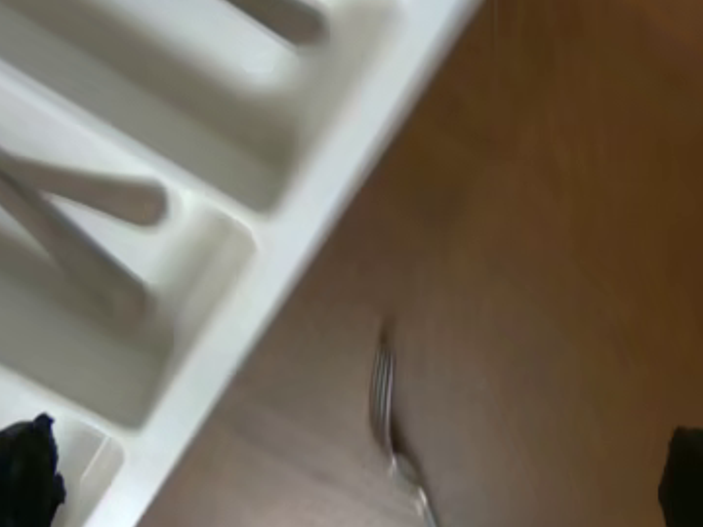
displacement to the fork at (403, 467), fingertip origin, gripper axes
Move the gripper 23 mm right, 169 mm down and 163 mm forward.
